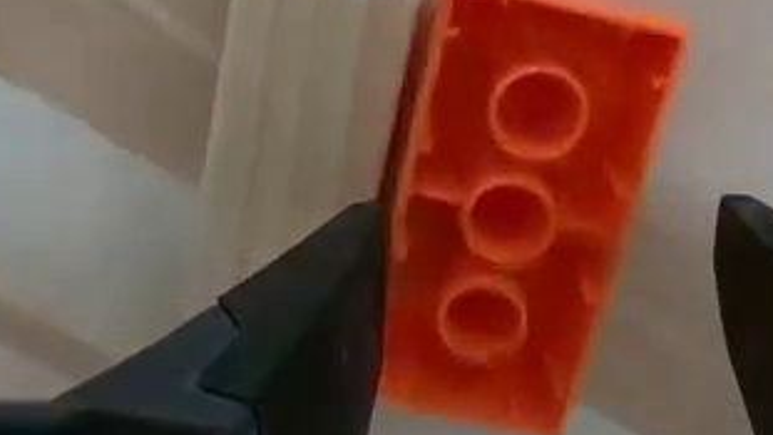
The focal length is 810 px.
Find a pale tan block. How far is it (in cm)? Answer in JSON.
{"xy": [294, 110], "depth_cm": 12.6}
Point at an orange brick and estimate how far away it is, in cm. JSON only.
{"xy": [520, 234], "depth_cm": 12.5}
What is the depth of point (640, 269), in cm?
15.0
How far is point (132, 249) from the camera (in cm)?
14.4
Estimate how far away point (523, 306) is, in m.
0.127
